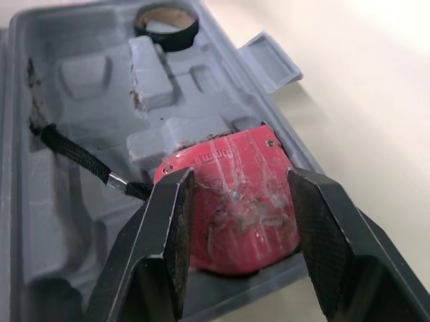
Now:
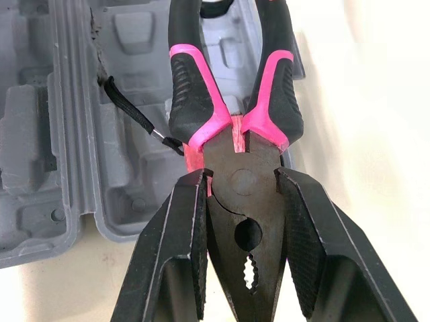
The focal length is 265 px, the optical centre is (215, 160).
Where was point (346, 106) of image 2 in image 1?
[362, 113]
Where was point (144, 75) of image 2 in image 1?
[97, 116]
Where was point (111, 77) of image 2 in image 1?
[53, 124]
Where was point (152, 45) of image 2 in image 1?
[108, 85]
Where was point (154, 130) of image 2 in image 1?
[110, 175]
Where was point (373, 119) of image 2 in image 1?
[402, 121]
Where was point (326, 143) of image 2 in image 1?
[357, 158]
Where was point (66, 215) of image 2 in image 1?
out of view
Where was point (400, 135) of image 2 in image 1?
out of view
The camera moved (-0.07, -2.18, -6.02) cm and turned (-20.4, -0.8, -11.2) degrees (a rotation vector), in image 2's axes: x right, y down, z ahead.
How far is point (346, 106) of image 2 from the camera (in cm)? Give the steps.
Match in image 1: (362, 113)
Lens distortion: small
Corrected for the turn = (362, 113) rotated by (20.4, 0.8, 11.2) degrees = (402, 40)
Shift in y = 40 - 106 = -66 px
Pixels from centre = 40 - 160 = -120 px
Depth = (focal length * move down - pixels from centre * move ahead) / shift = (265 * (-2.18) - (-120) * (-6.02)) / (-66) = (-577.7 - 722.4) / (-66) = -1300.1 / (-66) = 19.7 cm
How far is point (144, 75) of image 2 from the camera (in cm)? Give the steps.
Match in image 1: (97, 116)
Lens distortion: small
Corrected for the turn = (97, 116) rotated by (20.4, 0.8, 11.2) degrees = (106, -18)
Shift in y = -18 - 75 = -93 px
Pixels from centre = -18 - 160 = -178 px
Depth = (focal length * move down - pixels from centre * move ahead) / shift = (265 * (-2.18) - (-178) * (-6.02)) / (-93) = (-577.7 - 1071.56) / (-93) = -1649.26 / (-93) = 17.7 cm
